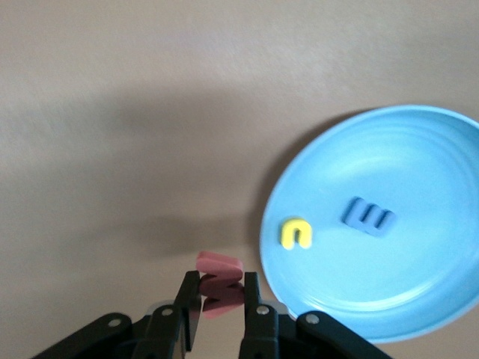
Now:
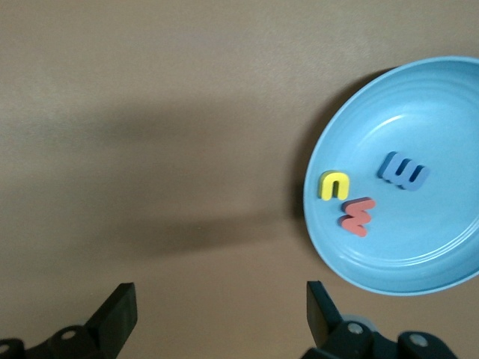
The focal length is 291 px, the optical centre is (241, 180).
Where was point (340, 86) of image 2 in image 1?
[301, 128]
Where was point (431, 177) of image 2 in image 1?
[398, 225]
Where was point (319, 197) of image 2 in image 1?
[279, 244]
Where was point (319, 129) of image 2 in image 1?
[280, 171]
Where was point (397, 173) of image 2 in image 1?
[360, 220]
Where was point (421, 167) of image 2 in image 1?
[388, 214]
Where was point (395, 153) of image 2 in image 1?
[359, 199]
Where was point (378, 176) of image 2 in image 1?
[341, 221]
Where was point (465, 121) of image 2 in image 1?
[436, 167]
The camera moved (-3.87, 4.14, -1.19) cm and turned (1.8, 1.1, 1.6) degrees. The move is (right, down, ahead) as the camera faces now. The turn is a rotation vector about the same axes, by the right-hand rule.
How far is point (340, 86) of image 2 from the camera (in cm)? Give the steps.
Match in image 1: (301, 128)
Lens distortion: small
With the camera's turn undone = (301, 128) rotated by (-1.8, -1.1, -1.6) degrees = (294, 136)
Shift in y = 136 − 86 = 50 px
Pixels from centre = 136 − 180 = -44 px
Depth = (focal length × move down − pixels from centre × move ahead) / shift = (291 × 4.14 − (-44) × (-1.19)) / 50 = (1204.74 − 52.36) / 50 = 1152.38 / 50 = 23.0 cm
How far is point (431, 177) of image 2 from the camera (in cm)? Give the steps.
Match in image 1: (398, 225)
Lens distortion: small
With the camera's turn undone = (398, 225) rotated by (-1.8, -1.1, -1.6) degrees = (393, 230)
Shift in y = 230 − 177 = 53 px
Pixels from centre = 230 − 180 = 50 px
Depth = (focal length × move down − pixels from centre × move ahead) / shift = (291 × 4.14 − 50 × (-1.19)) / 53 = (1204.74 − (-59.5)) / 53 = 1264.24 / 53 = 23.9 cm
